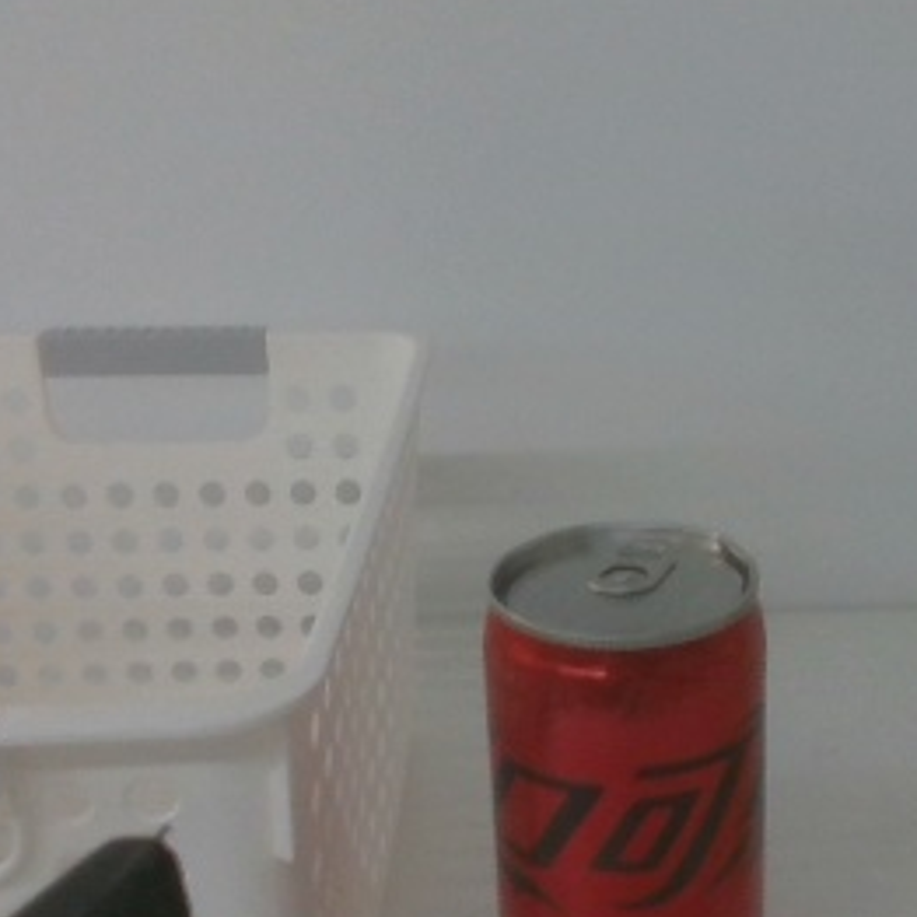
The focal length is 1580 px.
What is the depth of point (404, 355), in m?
0.505
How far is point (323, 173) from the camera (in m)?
0.574
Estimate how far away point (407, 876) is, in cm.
48.1
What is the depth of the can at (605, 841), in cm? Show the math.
True size ~ 5.2 cm
Edge pixels: (498, 841), (761, 841)
Size in the image = 761 - 498 = 263 px
Distance from the camera = focal length * true size / size in the image = 1580 * 5.2 / 263 = 31.2 cm
